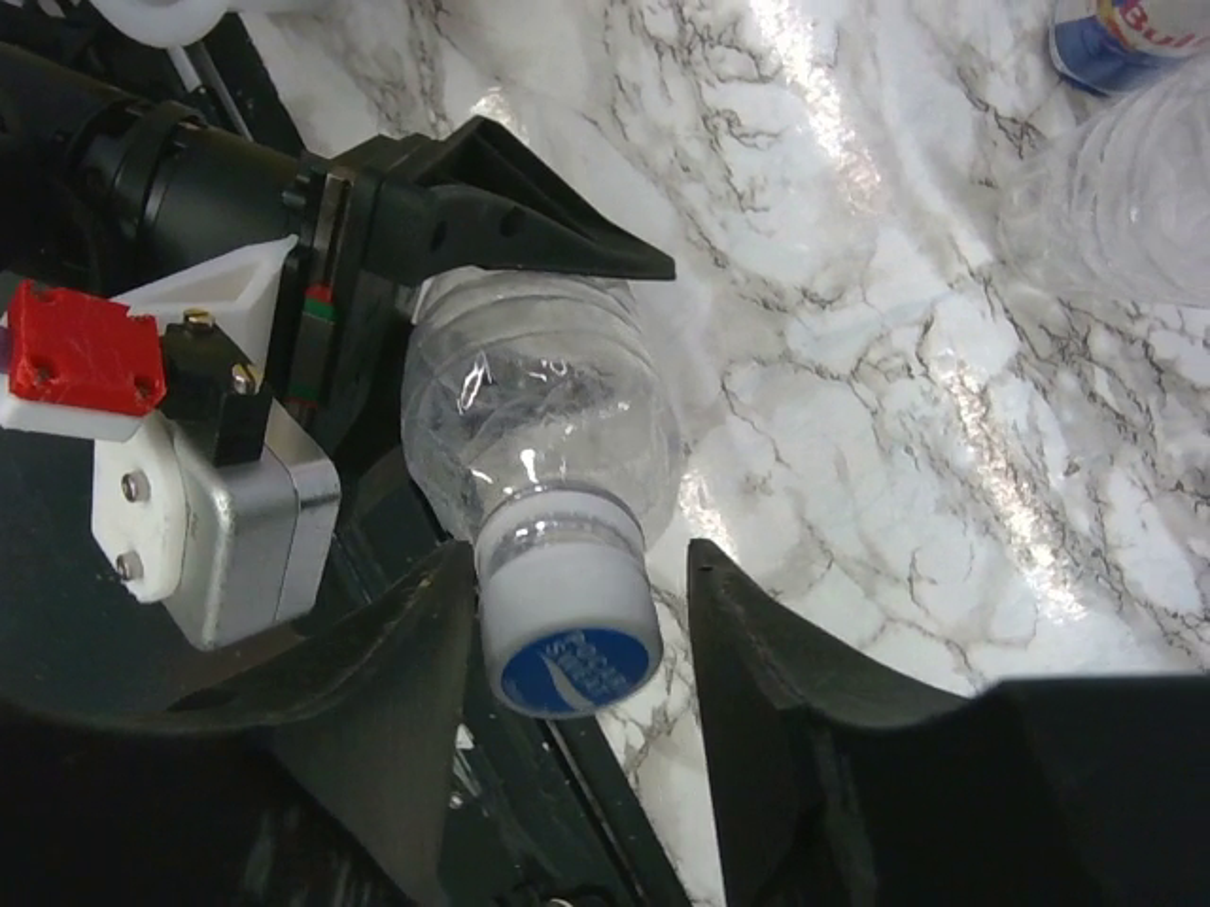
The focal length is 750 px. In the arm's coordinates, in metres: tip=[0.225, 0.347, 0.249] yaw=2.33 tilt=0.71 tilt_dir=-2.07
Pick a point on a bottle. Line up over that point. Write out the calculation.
Bottle: at (539, 424)
Spot straight below the gripper: (579, 555)
Offset right in the picture ≈ -0.007 m
Offset up in the picture ≈ 0.026 m
Picture right, in the arm's axes = (cos(yaw), sin(yaw)) = (cos(2.33), sin(2.33)) = (-0.688, 0.725)
Picture up, in the arm's axes = (-sin(yaw), cos(yaw)) = (-0.725, -0.688)
Move = offset right * picture right + offset up * picture up = -0.007 * (-0.688, 0.725) + 0.026 * (-0.725, -0.688) = (-0.014, -0.023) m
New position = tip + move = (0.225, 0.347) + (-0.014, -0.023) = (0.211, 0.324) m
Distance to move = sqrt((-0.014)^2 + (-0.023)^2) = 0.027 m
Lined up before moving (within 0.02 m)? 0.027 >= 0.02, so no
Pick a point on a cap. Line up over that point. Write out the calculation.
Cap: at (573, 643)
Spot straight below the gripper: (579, 555)
Offset right in the picture ≈ 0.010 m
Offset up in the picture ≈ -0.003 m
Picture right, in the arm's axes = (cos(yaw), sin(yaw)) = (cos(2.33), sin(2.33)) = (-0.688, 0.725)
Picture up, in the arm's axes = (-sin(yaw), cos(yaw)) = (-0.725, -0.688)
Move = offset right * picture right + offset up * picture up = 0.010 * (-0.688, 0.725) + (-0.003) * (-0.725, -0.688) = (-0.005, 0.009) m
New position = tip + move = (0.225, 0.347) + (-0.005, 0.009) = (0.220, 0.356) m
Distance to move = sqrt((-0.005)^2 + 0.009^2) = 0.010 m
Lined up before moving (within 0.02 m)? 0.010 < 0.02, so yes
